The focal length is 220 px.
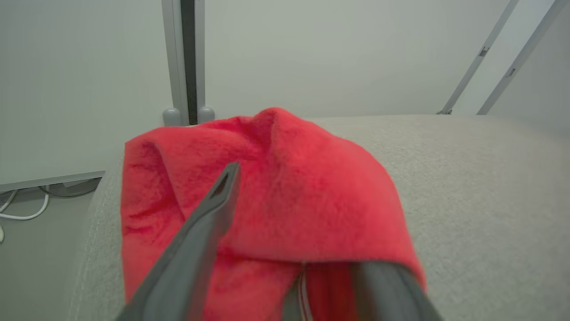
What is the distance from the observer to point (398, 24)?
611 millimetres

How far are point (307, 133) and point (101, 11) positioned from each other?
1.570 ft

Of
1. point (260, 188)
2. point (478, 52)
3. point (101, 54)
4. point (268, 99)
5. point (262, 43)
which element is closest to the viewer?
point (260, 188)

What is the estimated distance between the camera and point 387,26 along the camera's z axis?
601 millimetres

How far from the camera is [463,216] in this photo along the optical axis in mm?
190

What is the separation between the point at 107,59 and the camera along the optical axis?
402 millimetres

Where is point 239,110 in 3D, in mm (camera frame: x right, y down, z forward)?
(-117, -133, 590)

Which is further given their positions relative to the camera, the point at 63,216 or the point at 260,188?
the point at 63,216

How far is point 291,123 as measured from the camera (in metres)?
0.100

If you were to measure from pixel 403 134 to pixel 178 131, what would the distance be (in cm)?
30.3

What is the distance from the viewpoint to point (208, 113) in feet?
1.803

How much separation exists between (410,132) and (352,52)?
38.8cm

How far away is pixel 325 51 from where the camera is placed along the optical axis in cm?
57.9

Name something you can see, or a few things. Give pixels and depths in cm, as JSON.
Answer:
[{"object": "garment", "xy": [289, 178], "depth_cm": 8.8}]

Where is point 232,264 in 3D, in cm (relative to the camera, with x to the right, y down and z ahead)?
(-2.2, 4.6, 9.5)

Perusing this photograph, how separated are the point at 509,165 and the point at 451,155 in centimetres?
9.1

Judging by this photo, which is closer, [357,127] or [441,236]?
[441,236]

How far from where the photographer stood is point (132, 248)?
0.390 ft
